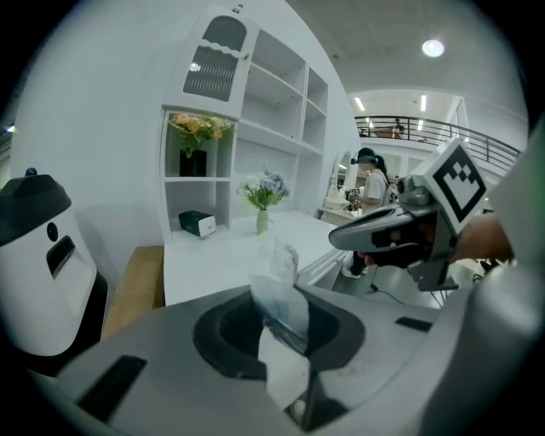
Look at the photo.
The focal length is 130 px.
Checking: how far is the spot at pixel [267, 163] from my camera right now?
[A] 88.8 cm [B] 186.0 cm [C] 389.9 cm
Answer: [A]
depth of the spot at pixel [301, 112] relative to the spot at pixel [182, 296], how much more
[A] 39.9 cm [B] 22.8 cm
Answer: [A]
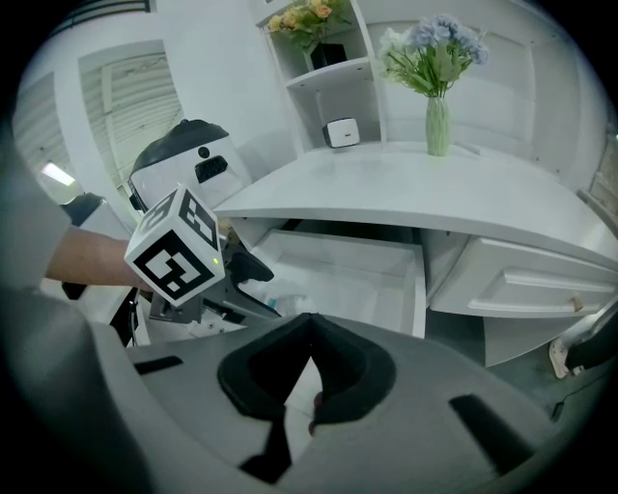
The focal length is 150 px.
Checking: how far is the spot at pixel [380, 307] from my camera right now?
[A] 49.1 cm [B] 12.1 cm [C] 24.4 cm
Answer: [C]
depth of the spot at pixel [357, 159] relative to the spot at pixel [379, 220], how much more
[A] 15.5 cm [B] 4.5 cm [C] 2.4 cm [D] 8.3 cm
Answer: [A]
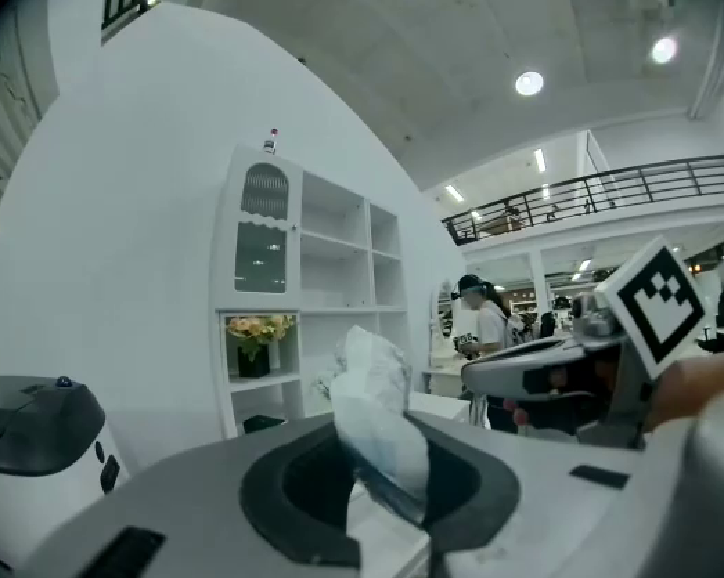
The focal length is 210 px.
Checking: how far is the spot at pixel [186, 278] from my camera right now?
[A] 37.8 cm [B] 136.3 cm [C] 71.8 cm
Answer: [C]
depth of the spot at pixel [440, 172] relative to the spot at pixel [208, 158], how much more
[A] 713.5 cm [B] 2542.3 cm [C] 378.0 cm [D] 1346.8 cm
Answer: [C]
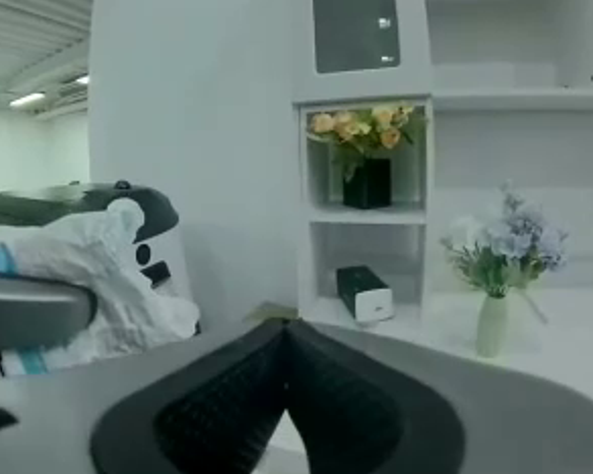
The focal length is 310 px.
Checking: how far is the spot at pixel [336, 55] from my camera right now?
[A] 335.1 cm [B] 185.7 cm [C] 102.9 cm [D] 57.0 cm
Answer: [D]
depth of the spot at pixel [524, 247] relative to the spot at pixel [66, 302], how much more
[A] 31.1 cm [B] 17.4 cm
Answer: [A]
